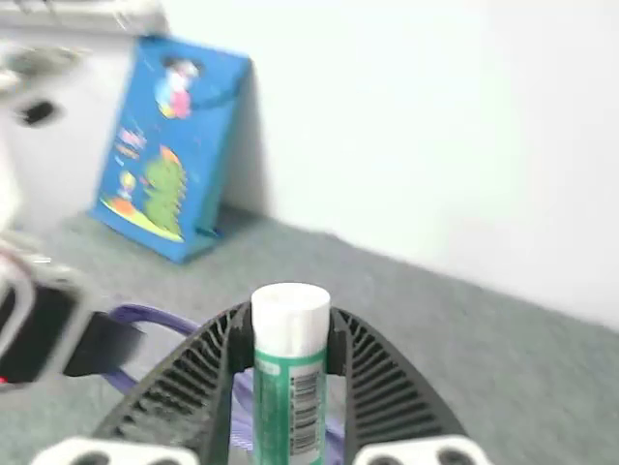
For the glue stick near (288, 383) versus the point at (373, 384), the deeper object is the glue stick near (288, 383).
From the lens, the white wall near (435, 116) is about 45.5 centimetres away.
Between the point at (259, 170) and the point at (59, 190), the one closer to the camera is the point at (259, 170).
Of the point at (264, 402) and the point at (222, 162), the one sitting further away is the point at (222, 162).
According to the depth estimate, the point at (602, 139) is 38.7 centimetres from the camera.
